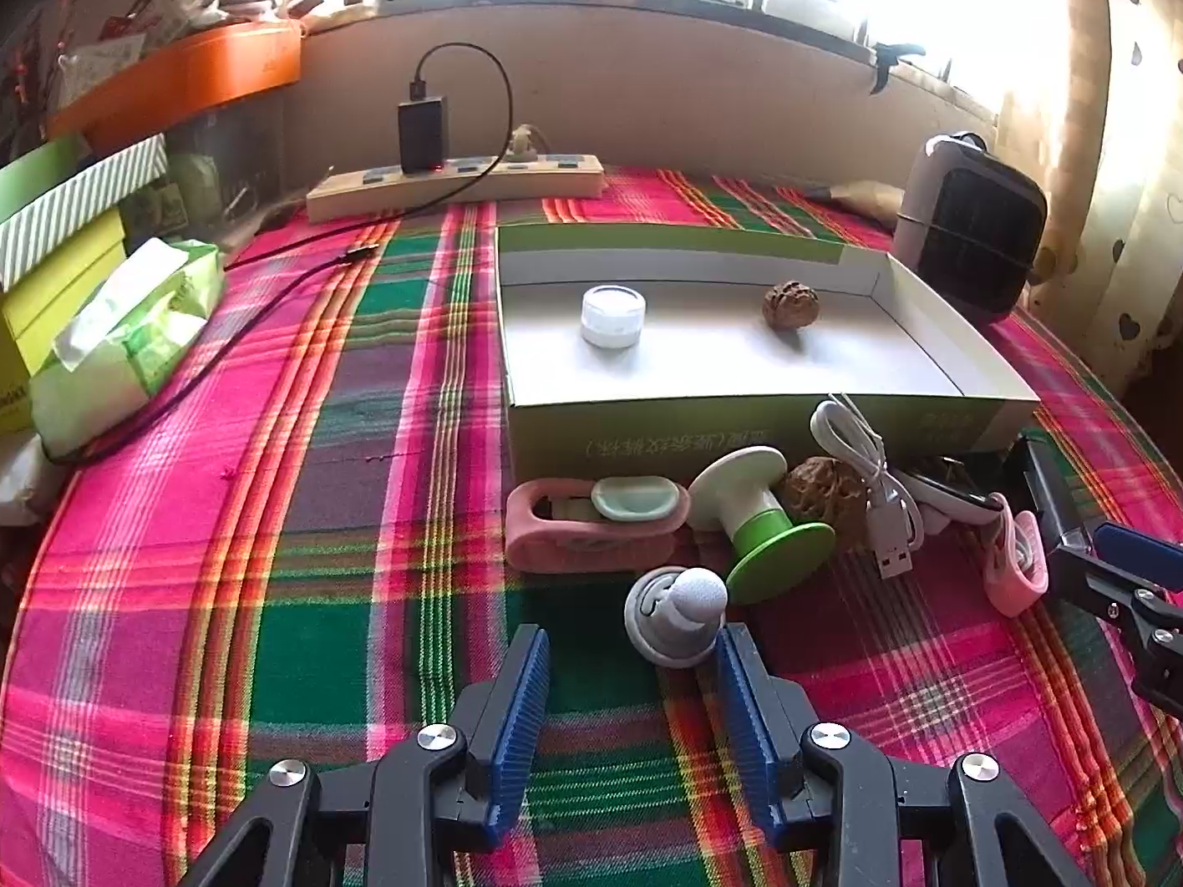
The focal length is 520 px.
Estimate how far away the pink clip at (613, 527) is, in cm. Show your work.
Real span ≈ 4.4 cm
Edges: (505, 524), (677, 530)
Apparent span = √((677 - 505)² + (530 - 524)²) = 172 px
Distance from the camera = focal length × real span / apparent span = 520 × 4.4 / 172 = 13.3 cm
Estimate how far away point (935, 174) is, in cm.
24.7
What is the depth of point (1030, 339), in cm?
33.6
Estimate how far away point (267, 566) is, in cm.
13.0
